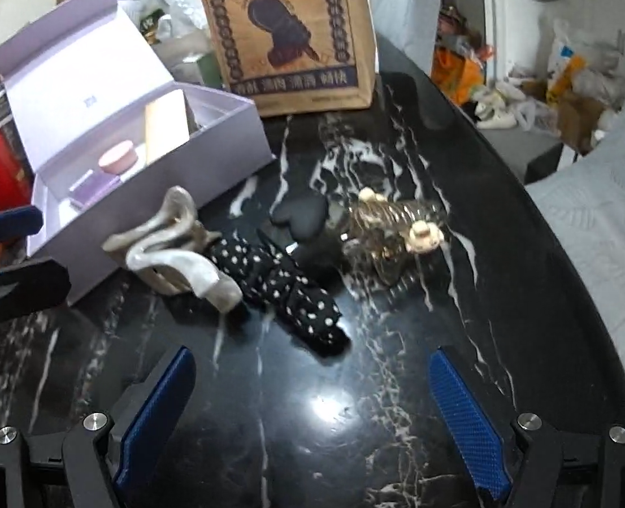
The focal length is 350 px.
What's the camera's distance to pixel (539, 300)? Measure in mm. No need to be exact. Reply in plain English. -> The camera sees pixel (539, 300) at a depth of 159 mm.
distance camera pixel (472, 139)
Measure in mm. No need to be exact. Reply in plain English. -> The depth of pixel (472, 139) is 267 mm.
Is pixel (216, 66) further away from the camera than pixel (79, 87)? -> yes
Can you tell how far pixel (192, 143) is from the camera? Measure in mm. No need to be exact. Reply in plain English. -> The distance from the camera to pixel (192, 143) comes out to 246 mm.
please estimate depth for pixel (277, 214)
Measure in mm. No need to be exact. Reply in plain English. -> The depth at pixel (277, 214) is 196 mm.
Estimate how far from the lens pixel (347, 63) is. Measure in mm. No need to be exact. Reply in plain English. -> Pixel (347, 63) sits 302 mm from the camera.
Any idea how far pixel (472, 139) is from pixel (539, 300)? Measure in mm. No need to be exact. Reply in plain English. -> The distance of pixel (472, 139) from pixel (539, 300) is about 165 mm.
